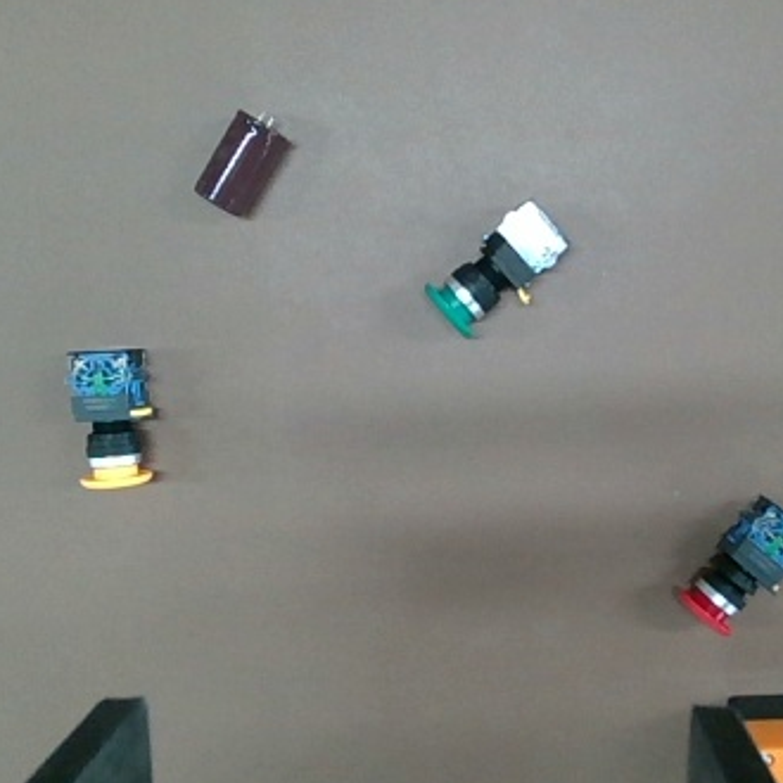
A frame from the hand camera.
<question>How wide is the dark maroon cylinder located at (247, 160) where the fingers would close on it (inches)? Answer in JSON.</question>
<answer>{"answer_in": 1.2}</answer>
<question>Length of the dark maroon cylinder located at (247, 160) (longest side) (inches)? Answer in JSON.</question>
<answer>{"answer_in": 2.2}</answer>
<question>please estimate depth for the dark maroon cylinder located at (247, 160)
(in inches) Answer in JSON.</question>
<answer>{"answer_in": 19.5}</answer>
